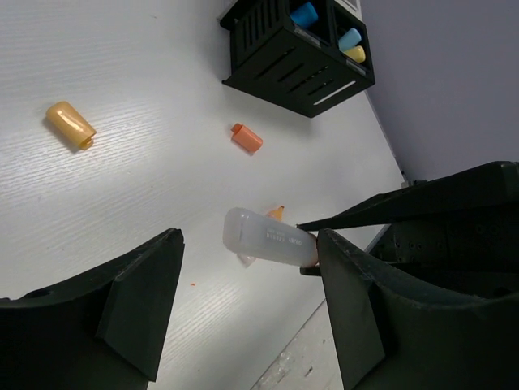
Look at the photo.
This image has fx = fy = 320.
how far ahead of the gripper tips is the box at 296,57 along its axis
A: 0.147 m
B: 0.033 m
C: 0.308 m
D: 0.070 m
C
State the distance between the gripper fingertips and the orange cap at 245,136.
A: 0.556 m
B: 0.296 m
B
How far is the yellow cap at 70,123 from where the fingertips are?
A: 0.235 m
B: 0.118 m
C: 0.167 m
A
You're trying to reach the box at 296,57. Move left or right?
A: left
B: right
B
